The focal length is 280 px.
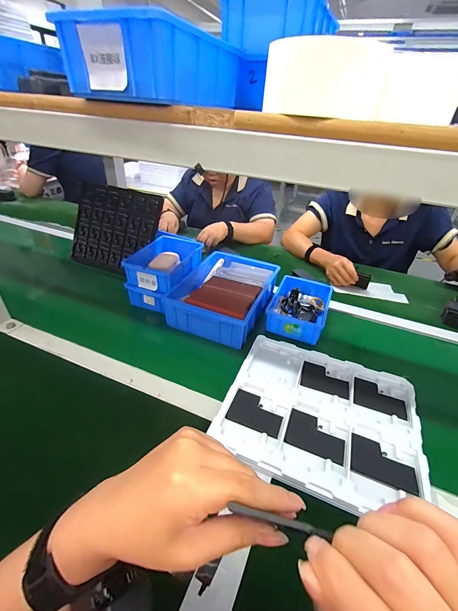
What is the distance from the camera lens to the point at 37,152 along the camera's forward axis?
4.264 feet

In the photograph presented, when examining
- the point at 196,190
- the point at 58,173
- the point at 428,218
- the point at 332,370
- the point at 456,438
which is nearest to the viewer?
the point at 332,370

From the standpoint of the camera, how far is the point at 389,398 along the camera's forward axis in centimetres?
53.5

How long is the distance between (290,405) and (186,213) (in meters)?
1.049

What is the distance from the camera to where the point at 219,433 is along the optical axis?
0.442 meters

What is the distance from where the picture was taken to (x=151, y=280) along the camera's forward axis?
2.221 feet

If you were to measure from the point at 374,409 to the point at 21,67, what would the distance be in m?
0.801

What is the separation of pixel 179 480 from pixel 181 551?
4.4 centimetres

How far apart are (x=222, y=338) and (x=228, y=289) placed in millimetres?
129

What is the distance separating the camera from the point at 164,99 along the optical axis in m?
0.278

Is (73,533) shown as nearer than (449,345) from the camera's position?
Yes

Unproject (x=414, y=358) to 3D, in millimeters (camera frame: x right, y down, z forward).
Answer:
(625, 179, 954)

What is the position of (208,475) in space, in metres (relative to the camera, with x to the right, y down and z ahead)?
(-0.012, 0.099, 0.164)

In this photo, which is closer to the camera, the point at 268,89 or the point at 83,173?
the point at 268,89

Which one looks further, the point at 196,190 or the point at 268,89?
the point at 196,190

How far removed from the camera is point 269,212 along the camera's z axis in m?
1.200

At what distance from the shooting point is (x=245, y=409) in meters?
0.490

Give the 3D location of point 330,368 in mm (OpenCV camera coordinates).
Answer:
(211, 131, 586)

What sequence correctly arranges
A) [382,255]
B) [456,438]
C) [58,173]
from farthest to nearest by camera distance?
[58,173], [382,255], [456,438]

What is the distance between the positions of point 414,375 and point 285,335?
1.946ft

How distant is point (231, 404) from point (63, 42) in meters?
0.512

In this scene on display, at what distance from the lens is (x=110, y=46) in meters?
0.265

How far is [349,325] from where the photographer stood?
1174 mm
